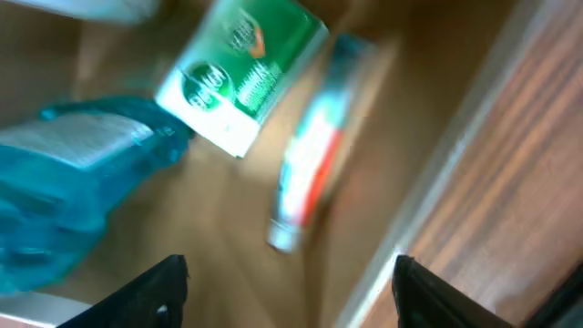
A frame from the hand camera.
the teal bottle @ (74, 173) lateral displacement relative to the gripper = 70 mm left
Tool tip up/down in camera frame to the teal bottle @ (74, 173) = up
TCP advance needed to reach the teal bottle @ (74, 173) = 14 mm
